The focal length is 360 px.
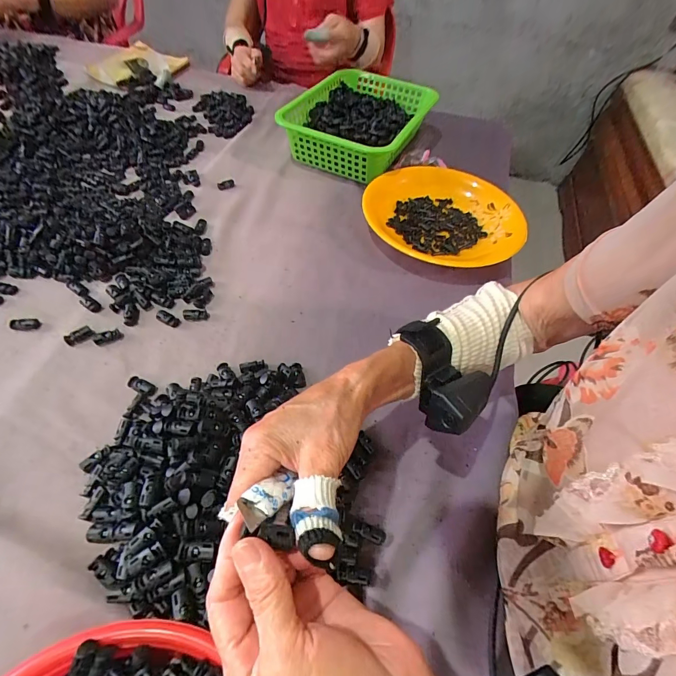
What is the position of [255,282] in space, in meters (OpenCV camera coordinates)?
(-0.112, -0.075, 0.485)

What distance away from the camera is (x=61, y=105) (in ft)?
2.22

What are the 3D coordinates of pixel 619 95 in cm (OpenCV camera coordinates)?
(97.9, -84.2, 125.0)

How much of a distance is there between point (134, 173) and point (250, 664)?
0.69 metres

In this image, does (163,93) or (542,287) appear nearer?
(542,287)

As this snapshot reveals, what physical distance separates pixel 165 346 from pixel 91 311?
109 millimetres

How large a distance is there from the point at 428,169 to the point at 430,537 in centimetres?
58.0

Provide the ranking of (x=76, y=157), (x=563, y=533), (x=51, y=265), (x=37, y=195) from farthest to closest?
(x=76, y=157)
(x=37, y=195)
(x=51, y=265)
(x=563, y=533)

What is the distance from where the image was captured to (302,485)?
20.3 centimetres

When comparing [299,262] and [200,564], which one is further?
[299,262]

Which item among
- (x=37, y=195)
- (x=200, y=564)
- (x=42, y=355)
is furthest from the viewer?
(x=37, y=195)

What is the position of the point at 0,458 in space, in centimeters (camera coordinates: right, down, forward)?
(-31.2, 11.2, 33.2)

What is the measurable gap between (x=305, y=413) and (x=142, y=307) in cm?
32.3

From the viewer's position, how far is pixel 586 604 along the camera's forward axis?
0.691 ft

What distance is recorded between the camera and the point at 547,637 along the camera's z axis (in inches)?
9.61

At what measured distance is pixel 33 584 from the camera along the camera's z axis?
10.88 inches

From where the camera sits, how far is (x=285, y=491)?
0.697 feet

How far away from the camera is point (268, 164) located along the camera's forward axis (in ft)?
2.14

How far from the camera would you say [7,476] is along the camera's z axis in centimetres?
32.4

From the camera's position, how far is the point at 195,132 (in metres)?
0.71

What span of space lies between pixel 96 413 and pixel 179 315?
0.14m

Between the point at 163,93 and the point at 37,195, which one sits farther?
the point at 163,93

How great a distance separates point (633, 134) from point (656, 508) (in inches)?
62.41
